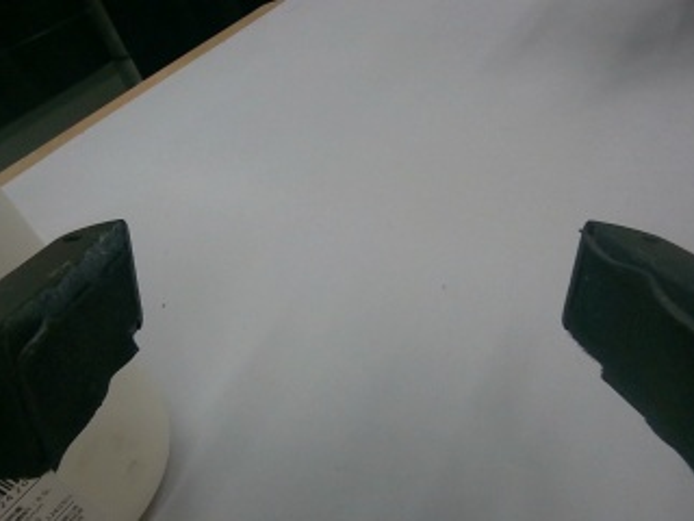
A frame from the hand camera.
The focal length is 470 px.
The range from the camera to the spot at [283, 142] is 308 millimeters.
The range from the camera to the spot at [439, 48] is 364 millimeters.
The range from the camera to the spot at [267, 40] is 486 millimeters.
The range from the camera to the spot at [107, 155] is 360 millimeters.
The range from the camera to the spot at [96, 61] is 1601 millimeters.
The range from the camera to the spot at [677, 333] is 70 millimeters.
